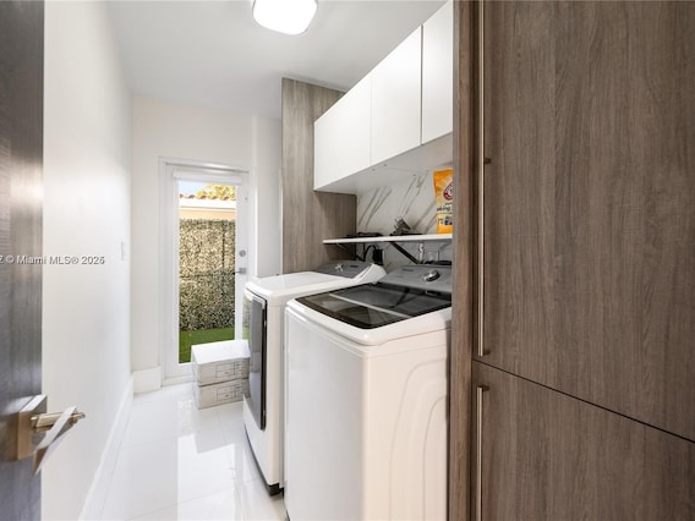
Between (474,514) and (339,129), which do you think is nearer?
(474,514)

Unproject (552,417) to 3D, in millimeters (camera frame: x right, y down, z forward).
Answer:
(469, 361, 735)

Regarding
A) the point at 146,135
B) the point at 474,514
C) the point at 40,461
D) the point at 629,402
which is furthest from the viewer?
the point at 146,135

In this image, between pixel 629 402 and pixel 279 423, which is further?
pixel 279 423

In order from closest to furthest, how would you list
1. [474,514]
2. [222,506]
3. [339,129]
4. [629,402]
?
1. [629,402]
2. [474,514]
3. [222,506]
4. [339,129]

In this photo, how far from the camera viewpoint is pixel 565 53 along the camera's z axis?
704 millimetres

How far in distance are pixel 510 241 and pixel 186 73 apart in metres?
2.69

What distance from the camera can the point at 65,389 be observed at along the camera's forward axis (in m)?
1.07

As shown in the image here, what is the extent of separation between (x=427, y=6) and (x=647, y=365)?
200cm

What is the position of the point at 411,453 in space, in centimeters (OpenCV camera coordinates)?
(20, 60, 99)

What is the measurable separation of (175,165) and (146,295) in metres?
1.26

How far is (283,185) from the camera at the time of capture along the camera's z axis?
239 cm

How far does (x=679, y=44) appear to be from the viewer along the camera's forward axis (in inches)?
21.5

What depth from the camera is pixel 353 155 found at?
193cm

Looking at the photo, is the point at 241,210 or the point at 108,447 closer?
the point at 108,447

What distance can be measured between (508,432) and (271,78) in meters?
2.69

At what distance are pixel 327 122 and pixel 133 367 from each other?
2674 mm

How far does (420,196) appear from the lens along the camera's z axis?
2.03 m

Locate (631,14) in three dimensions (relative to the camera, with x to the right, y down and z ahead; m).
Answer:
(0.53, -0.46, 0.60)

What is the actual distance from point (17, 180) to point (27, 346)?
0.84ft

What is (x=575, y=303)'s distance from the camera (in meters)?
0.69

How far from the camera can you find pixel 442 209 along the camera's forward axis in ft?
5.27

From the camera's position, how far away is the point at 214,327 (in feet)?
10.6
